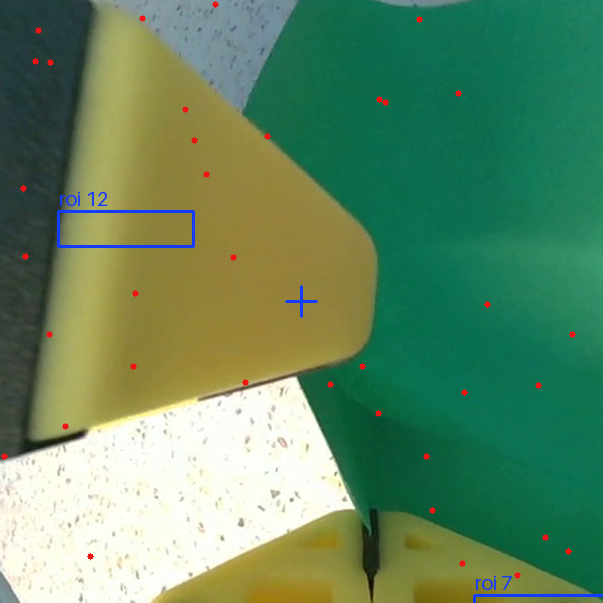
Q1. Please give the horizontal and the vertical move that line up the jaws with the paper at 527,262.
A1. 3.2 cm right, 3.1 cm up

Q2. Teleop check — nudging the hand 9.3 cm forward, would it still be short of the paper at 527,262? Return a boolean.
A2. false

